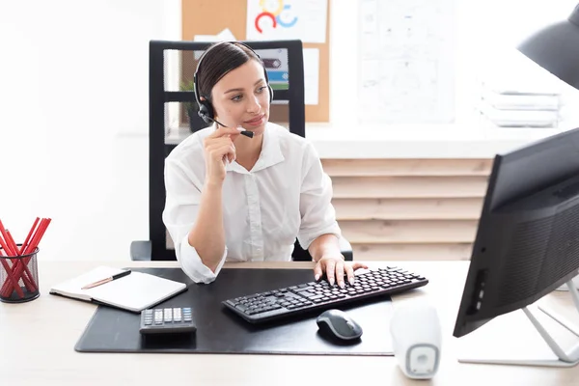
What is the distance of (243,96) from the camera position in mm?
1653

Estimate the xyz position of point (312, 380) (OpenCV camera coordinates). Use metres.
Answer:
(0.03, 0.28, 1.10)

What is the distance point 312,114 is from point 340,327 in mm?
1794

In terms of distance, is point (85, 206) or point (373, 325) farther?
point (85, 206)

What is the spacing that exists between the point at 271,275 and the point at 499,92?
153 centimetres

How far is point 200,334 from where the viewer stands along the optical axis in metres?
1.25

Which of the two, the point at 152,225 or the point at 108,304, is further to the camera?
the point at 152,225

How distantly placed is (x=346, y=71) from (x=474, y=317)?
206 cm

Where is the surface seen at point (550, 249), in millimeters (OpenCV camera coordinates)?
(397, 86, 1109)

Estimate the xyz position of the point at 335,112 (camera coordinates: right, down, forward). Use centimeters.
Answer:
(19, -33, 301)

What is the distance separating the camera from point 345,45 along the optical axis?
2988 mm

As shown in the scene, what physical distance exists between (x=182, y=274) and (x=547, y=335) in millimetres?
759

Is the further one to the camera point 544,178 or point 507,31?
point 507,31

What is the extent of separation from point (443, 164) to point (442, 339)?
1.64 m

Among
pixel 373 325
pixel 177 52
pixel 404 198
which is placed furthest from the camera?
pixel 404 198

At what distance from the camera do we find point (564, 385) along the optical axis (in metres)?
1.10

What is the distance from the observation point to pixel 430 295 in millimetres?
1454

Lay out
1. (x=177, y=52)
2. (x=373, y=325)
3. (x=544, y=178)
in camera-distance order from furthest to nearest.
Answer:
1. (x=177, y=52)
2. (x=373, y=325)
3. (x=544, y=178)

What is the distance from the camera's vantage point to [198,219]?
1.59 meters

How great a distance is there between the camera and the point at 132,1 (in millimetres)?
2734

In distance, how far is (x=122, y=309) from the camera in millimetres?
1371

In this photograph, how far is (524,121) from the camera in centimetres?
272

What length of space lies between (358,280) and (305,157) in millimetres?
467
